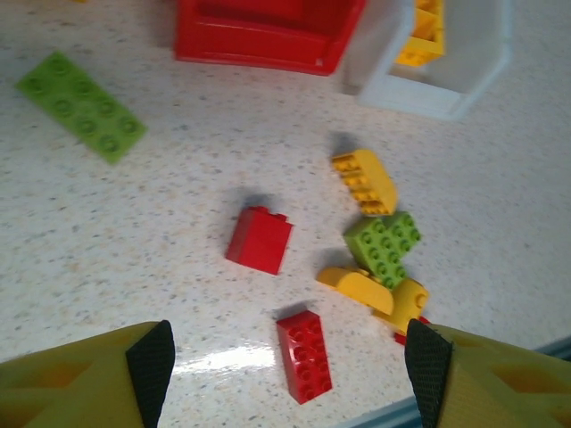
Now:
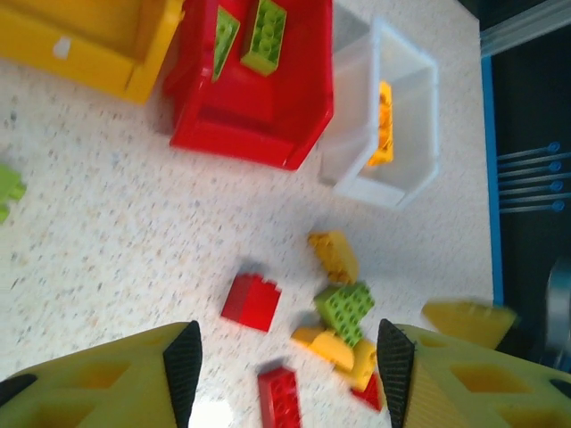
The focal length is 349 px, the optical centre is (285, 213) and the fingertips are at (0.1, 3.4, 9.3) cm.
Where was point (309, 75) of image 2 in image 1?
out of view
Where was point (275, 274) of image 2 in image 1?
[291, 206]
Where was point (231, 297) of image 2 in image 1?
[236, 236]
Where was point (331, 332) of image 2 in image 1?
[364, 272]
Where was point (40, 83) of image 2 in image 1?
out of view
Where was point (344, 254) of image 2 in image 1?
[377, 180]
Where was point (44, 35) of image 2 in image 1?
out of view
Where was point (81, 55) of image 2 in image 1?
out of view
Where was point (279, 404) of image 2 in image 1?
[301, 352]
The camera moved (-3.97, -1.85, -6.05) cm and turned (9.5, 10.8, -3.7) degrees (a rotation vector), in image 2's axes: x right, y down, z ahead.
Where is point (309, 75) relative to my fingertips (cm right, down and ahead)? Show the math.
In image 1: out of view, so can't triangulate
Depth by eye ≈ 30.9 cm
Right of the camera = (x − centre x) × depth / focal length = (309 − 285) × 30.9 / 349 = 2.1 cm
Down from the camera = (y − centre y) × depth / focal length = (75 − 213) × 30.9 / 349 = -12.2 cm
From the fingertips = (right, down, depth) − fingertips = (2.1, -12.2, 30.9) − (0.1, 3.4, 9.3) = (2.0, -15.6, 21.6) cm
Is that point where the fingertips would close? no
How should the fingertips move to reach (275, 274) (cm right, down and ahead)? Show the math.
In image 1: (291, 206)
Lens distortion: small
With the camera's turn undone = (291, 206) rotated by (-9.5, -10.8, 3.7) degrees = (223, 263)
Disparity in x = 223 − 275 = -52 px
Pixels from centre = 223 − 285 = -62 px
Depth = (focal length × move right − pixels from centre × move ahead) / disparity = (349 × (-3.97) − (-62) × (-6.05)) / (-52) = (-1385.53 − 375.1) / (-52) = -1760.63 / (-52) = 33.9 cm
Right of the camera = (x − centre x) × depth / focal length = (275 − 285) × 33.9 / 349 = -1.0 cm
Down from the camera = (y − centre y) × depth / focal length = (274 − 213) × 33.9 / 349 = 5.9 cm
From the fingertips = (right, down, depth) − fingertips = (-1.0, 5.9, 33.9) − (0.1, 3.4, 9.3) = (-1.1, 2.5, 24.6) cm
Is that point where the fingertips would close? no
